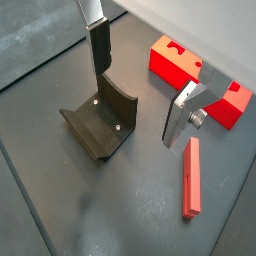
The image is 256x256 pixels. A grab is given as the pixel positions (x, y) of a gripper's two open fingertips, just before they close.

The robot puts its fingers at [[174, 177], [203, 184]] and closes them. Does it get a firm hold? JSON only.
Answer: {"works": true}

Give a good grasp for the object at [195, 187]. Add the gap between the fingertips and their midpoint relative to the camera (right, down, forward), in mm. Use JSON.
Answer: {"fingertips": [[174, 174], [203, 184]], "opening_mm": 53, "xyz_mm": [117, 71, 285]}

